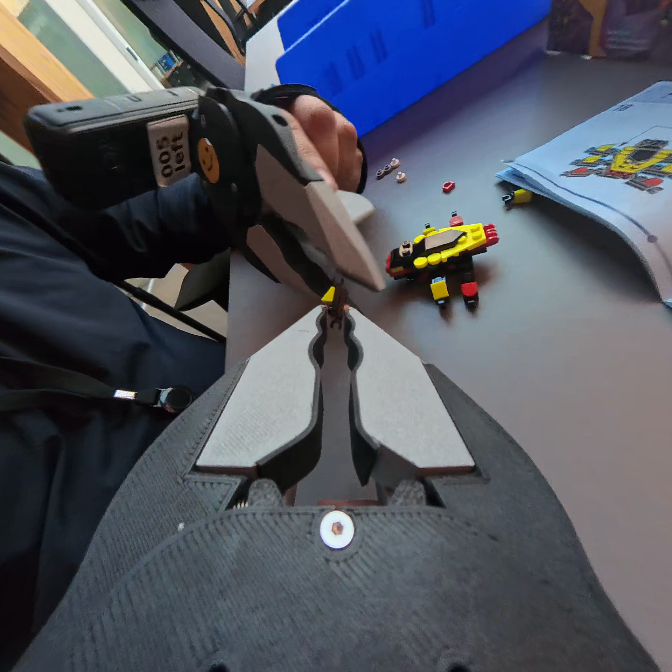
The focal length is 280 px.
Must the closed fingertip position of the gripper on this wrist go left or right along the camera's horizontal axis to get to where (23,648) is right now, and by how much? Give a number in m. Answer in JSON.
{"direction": "left", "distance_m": 0.216}

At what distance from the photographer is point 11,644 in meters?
0.190

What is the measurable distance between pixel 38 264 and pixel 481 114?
1.390ft

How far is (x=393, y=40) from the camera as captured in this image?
25.8cm

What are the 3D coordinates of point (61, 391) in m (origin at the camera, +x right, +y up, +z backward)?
(-0.226, -0.045, -0.231)

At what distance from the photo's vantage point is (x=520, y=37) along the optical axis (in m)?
0.269

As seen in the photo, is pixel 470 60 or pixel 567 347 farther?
pixel 470 60

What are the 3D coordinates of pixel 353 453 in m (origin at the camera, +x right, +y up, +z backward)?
(0.005, -0.034, -0.081)

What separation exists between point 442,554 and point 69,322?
338mm

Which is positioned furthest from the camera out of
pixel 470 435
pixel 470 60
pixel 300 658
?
pixel 470 60

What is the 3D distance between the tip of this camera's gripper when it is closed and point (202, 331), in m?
1.003

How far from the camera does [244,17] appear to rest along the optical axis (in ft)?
9.776

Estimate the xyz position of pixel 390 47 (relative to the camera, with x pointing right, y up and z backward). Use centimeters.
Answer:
(5.1, 26.9, -26.2)

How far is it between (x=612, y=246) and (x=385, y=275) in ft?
0.405

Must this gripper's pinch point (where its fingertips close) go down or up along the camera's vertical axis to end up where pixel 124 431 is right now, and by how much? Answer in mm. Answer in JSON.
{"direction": "down", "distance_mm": 97}

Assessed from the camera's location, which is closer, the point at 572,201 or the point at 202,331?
the point at 572,201

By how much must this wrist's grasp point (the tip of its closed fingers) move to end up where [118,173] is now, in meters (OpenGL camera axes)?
(-0.120, 0.076, -0.004)

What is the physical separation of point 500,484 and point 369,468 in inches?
1.18

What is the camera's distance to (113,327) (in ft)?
0.938

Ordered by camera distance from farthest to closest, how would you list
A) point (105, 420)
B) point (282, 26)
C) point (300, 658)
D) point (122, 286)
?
point (122, 286) → point (282, 26) → point (105, 420) → point (300, 658)

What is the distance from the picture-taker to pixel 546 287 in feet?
0.495

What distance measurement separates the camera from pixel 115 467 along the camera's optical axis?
23.2 cm

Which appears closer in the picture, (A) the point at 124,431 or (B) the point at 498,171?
(B) the point at 498,171

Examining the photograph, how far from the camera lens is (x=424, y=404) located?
8.0 centimetres

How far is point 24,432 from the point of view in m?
0.217

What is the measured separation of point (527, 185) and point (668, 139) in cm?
5.8

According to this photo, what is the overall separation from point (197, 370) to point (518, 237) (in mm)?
318
